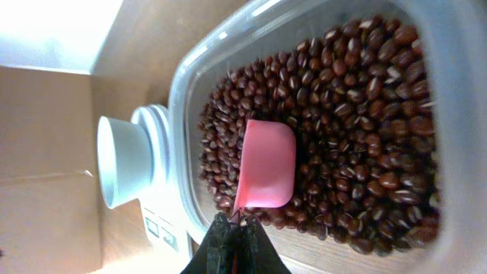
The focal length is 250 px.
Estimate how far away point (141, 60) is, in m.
0.470
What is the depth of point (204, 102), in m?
0.174
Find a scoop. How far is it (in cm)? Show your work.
Position in the image: (268, 164)
Endpoints: (262, 207), (274, 122)
Size in pixels = sqrt((274 - 262)^2 + (207 - 122)^2) = 86 px
True size ≈ 3.9 cm
Depth = focal length * true size / size in pixels = 250 * 3.9 / 86 = 11.3 cm
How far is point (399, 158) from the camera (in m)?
0.088
